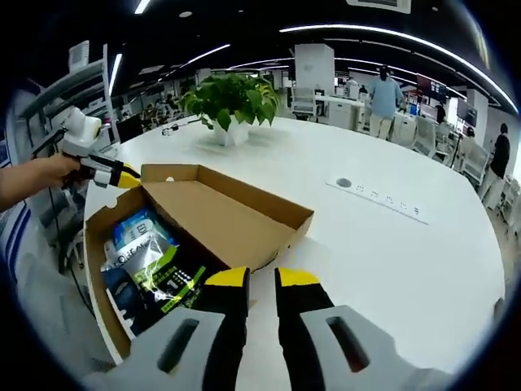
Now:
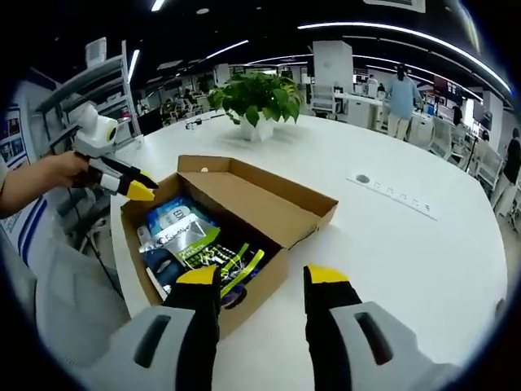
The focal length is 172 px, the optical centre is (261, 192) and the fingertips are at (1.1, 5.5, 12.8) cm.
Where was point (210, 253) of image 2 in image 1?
[165, 276]
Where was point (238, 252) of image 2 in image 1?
[194, 276]
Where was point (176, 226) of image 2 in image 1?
[136, 243]
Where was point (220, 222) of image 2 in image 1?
[179, 240]
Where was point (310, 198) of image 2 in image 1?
[283, 208]
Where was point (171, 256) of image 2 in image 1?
[128, 277]
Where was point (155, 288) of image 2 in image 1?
[114, 312]
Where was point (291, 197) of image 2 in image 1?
[262, 208]
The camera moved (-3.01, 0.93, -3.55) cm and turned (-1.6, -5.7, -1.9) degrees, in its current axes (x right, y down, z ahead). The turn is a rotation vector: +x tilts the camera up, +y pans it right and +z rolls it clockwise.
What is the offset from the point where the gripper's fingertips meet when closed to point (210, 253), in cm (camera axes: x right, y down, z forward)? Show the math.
Same point in image 1: (165, 276)
Lens distortion: too large to triangulate
Estimated depth ≈ 20.8 cm
Right of the camera ≈ -6.7 cm
Down from the camera ≈ 8.0 cm
From the fingertips = (right, down, depth) - fingertips = (-6.7, 8.0, 20.8) - (1.1, 5.5, 12.8) = (-7.8, 2.5, 8.0) cm
Would closing now pinch that exact spot? no
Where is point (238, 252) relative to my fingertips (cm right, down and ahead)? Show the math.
Same point in image 1: (194, 276)
Lens distortion: too large to triangulate
Estimated depth ≈ 20.5 cm
Right of the camera ≈ -2.8 cm
Down from the camera ≈ 7.5 cm
From the fingertips = (right, down, depth) - fingertips = (-2.8, 7.5, 20.5) - (1.1, 5.5, 12.8) = (-3.9, 2.0, 7.7) cm
Would closing now pinch that exact spot? no
